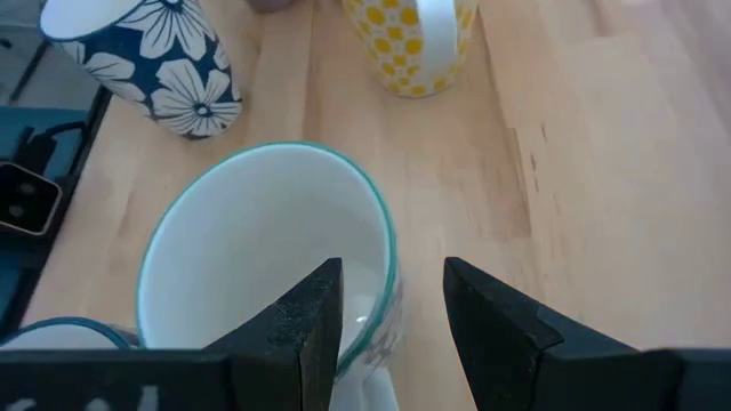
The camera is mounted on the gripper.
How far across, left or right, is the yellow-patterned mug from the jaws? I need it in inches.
Right by 0.9 inches.
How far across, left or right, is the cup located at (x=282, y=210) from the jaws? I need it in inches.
Left by 1.6 inches.
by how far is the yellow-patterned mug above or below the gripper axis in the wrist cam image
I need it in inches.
Up by 2.7 inches.
